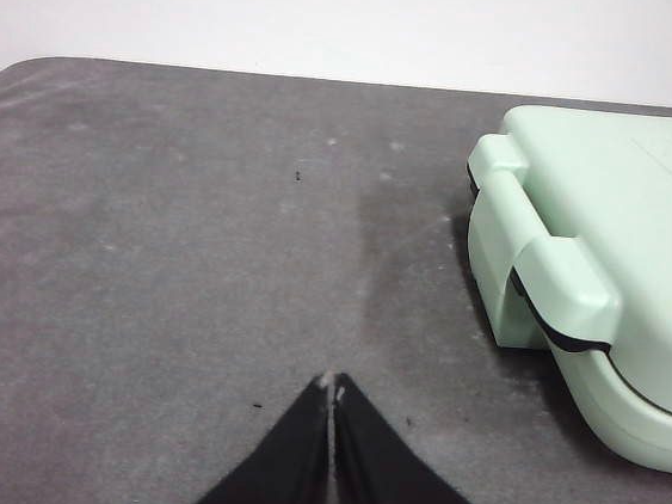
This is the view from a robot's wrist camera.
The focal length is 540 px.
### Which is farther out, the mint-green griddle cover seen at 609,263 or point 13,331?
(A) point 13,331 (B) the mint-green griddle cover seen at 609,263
A

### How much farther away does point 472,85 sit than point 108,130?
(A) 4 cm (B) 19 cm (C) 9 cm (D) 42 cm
B

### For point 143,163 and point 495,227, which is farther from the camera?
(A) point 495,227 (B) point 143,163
B

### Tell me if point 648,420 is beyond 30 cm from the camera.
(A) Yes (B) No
B

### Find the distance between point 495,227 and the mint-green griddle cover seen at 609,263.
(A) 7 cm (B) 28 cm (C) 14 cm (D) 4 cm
A

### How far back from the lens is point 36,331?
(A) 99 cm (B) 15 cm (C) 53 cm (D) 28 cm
D

